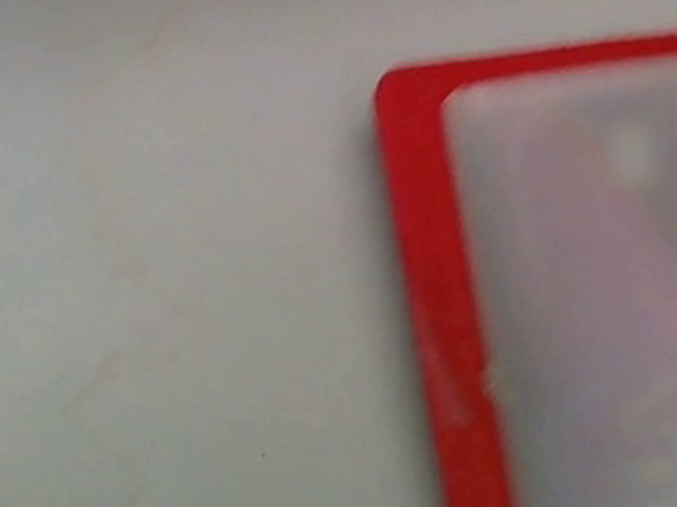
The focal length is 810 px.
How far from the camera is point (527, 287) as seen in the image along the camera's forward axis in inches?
5.72

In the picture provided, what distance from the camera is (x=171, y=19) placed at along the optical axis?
143 millimetres

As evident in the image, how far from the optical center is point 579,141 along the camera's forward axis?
147 mm

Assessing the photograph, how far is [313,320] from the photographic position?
14.3cm

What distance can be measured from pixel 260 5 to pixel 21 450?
86 mm

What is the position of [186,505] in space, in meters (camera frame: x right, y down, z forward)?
(-0.025, 0.042, 0.141)

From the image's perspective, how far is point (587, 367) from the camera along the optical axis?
14.6 cm

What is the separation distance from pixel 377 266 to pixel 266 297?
20 mm

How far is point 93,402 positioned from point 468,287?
67mm

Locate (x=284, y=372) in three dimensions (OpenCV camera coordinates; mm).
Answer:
(-9, 20, 142)

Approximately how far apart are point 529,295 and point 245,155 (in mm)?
56

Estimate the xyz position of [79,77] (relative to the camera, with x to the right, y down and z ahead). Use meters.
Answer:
(-0.046, -0.031, 0.142)

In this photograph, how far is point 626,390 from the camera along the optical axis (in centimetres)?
14.6

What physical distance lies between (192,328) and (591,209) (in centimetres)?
7.5

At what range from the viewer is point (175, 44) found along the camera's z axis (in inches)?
5.63

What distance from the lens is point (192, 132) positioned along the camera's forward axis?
14.3 centimetres

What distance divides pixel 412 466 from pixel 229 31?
0.083m

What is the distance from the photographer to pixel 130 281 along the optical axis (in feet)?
0.463
